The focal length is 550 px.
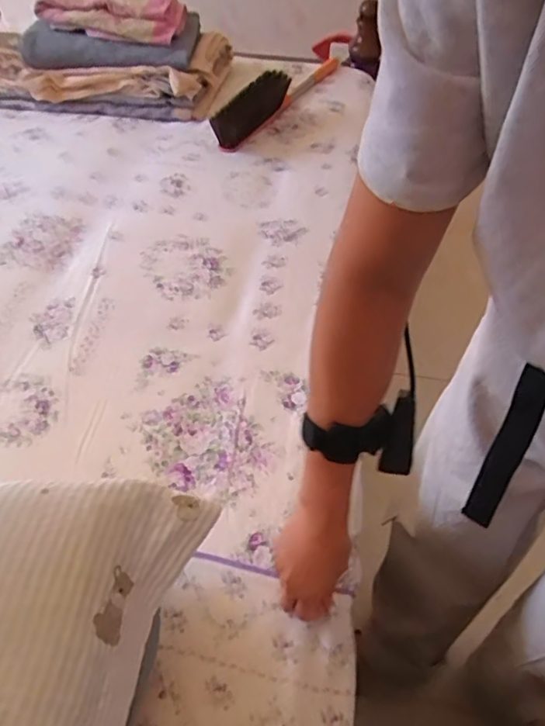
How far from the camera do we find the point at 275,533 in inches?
24.00

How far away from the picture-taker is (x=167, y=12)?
1308 mm

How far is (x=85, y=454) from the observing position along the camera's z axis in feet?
2.23

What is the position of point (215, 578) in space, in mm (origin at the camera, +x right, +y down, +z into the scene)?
(-60, 226, 572)

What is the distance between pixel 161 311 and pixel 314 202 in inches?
15.75

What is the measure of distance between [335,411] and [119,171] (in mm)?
930

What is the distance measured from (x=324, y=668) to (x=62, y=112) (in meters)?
1.33

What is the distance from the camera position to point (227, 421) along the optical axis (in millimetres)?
727

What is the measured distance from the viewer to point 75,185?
3.710 feet

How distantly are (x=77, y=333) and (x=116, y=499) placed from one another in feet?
1.61

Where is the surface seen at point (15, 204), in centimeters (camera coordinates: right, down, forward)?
(-50.6, -31.3, 107.8)

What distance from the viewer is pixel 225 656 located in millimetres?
518

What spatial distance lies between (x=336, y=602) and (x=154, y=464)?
0.887 feet

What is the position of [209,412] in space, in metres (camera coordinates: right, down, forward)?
(-0.085, 0.067, 0.739)

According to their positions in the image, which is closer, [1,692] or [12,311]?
[1,692]

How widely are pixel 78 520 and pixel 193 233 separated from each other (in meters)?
0.71

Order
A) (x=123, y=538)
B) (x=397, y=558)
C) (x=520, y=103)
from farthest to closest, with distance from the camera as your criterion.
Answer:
1. (x=397, y=558)
2. (x=123, y=538)
3. (x=520, y=103)

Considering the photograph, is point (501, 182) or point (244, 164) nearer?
point (501, 182)

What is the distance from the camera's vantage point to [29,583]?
0.36 metres

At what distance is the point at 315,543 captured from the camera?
48.7cm

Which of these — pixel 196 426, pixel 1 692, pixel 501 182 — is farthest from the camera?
pixel 196 426

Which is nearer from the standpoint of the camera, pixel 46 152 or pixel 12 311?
pixel 12 311

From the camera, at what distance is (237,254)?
97.9cm
